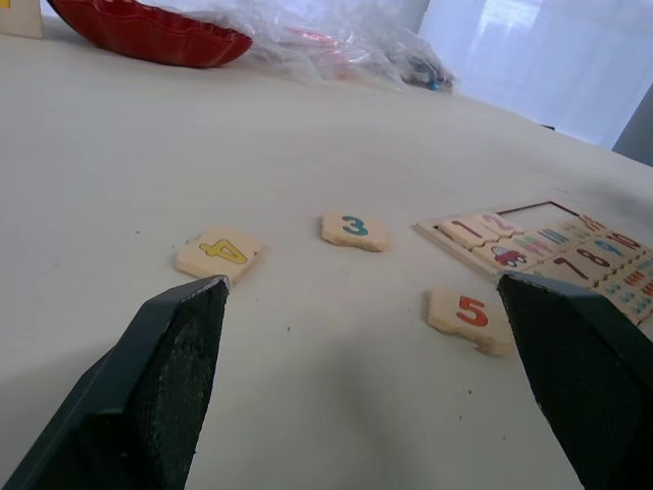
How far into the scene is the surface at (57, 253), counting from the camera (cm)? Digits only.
14.8
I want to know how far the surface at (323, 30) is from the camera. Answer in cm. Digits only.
62.5
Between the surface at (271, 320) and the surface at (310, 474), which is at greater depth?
surface at (271, 320)
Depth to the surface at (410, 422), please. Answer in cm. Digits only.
12.4
